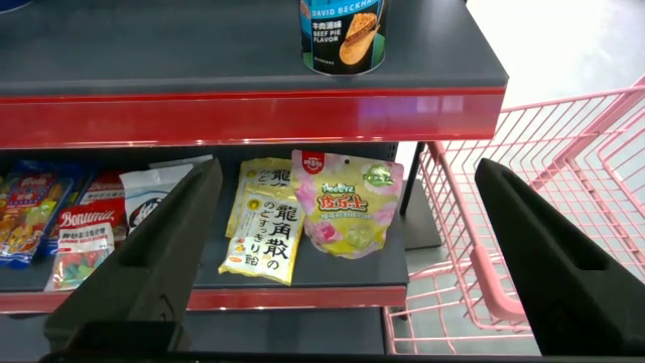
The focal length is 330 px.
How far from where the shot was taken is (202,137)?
0.29 m

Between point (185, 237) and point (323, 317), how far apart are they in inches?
36.39

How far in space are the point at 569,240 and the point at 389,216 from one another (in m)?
0.48

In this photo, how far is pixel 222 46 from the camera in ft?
0.95

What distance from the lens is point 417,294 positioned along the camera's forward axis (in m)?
1.07

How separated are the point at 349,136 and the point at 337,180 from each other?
238 mm

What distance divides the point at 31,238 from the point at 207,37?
597 millimetres

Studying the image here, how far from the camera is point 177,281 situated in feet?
0.29

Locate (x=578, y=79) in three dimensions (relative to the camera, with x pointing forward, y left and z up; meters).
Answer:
(1.621, -1.277, 0.512)

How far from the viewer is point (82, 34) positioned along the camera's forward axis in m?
0.31

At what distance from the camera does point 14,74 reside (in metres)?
0.28

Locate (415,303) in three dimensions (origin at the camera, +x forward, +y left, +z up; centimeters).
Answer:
(105.1, -29.9, -38.9)

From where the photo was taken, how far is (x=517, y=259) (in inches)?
3.85

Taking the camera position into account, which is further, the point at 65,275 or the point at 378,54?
the point at 65,275

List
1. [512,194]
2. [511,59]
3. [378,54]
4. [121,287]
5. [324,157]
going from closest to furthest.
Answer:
[121,287]
[512,194]
[378,54]
[324,157]
[511,59]

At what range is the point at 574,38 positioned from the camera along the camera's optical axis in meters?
1.78

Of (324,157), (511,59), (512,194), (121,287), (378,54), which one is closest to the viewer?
(121,287)

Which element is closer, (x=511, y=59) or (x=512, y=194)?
(x=512, y=194)

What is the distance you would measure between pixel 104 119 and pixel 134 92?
0.148 feet

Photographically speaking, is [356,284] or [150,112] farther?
[356,284]

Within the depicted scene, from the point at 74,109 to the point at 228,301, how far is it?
1.418 ft

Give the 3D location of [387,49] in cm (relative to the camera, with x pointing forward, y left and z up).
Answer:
(27.2, -5.4, 11.0)

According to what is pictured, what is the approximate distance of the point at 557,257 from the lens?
8.1cm
